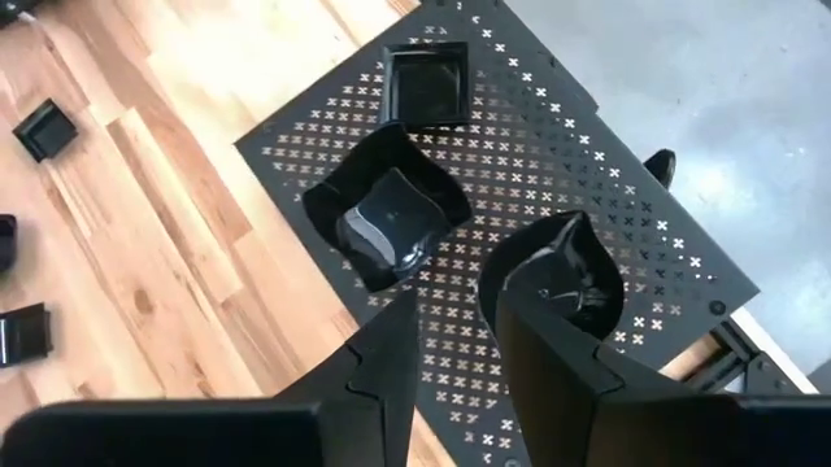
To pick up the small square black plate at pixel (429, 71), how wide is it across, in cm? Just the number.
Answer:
6.1
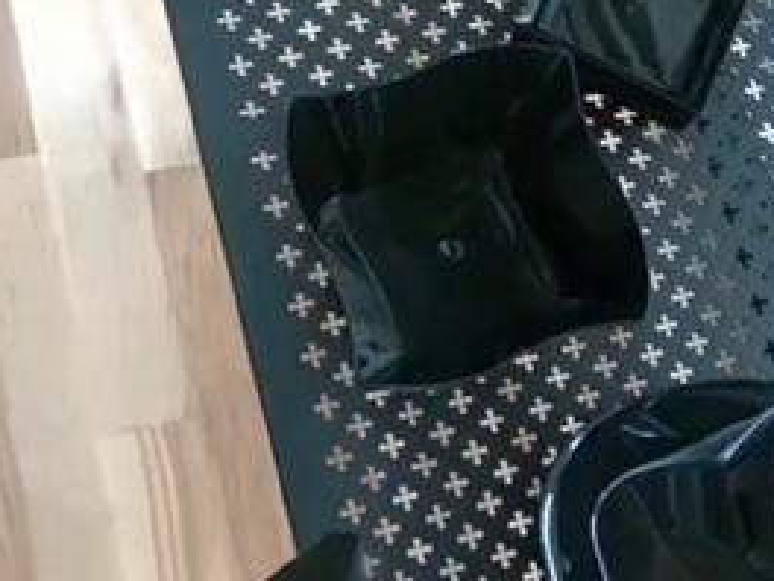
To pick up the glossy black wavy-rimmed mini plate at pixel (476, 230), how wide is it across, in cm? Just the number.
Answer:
8.3
